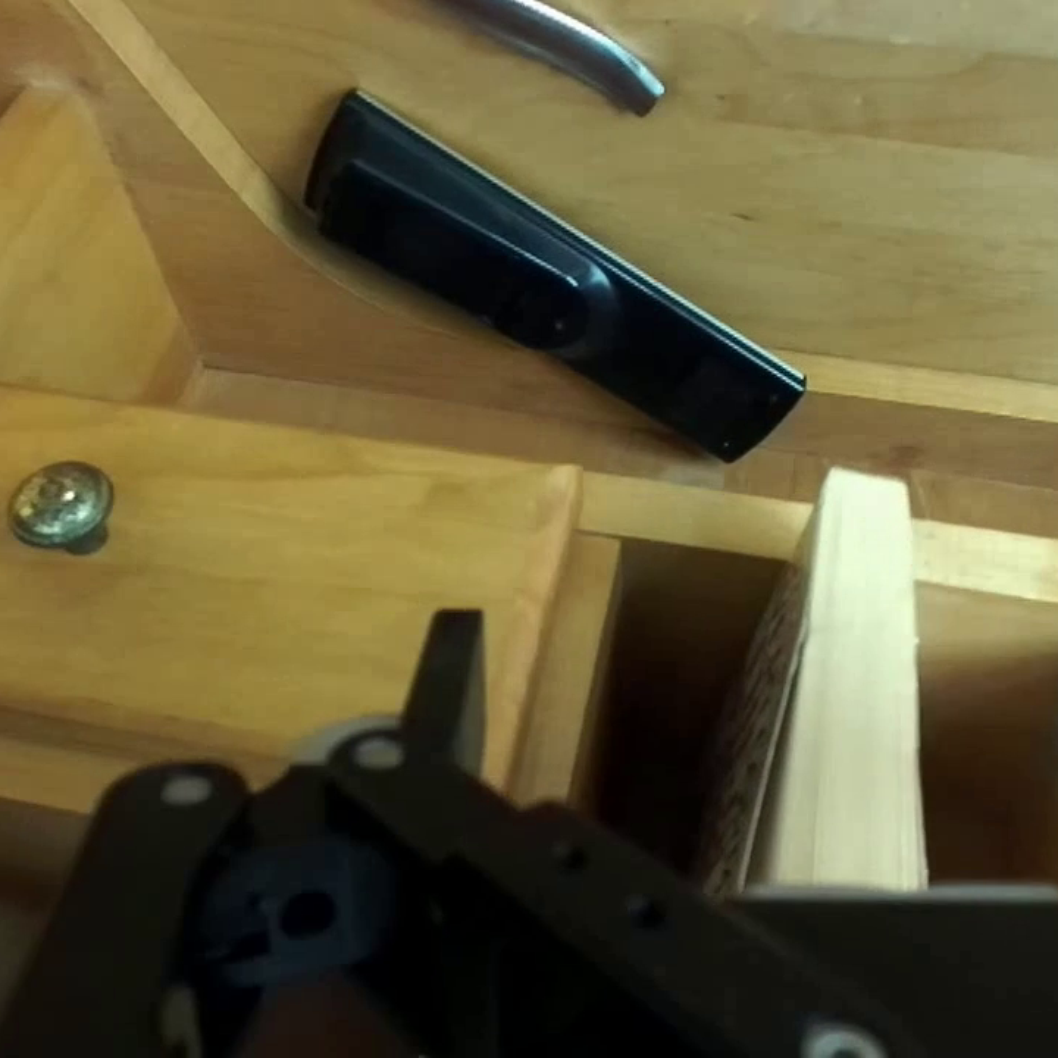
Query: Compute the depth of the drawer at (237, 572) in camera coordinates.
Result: ~23.4 centimeters
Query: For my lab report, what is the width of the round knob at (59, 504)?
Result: ~2.0 centimeters
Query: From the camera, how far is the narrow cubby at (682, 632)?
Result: ~29.0 centimeters
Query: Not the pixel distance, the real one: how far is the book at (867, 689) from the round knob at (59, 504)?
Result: ~16.7 centimeters
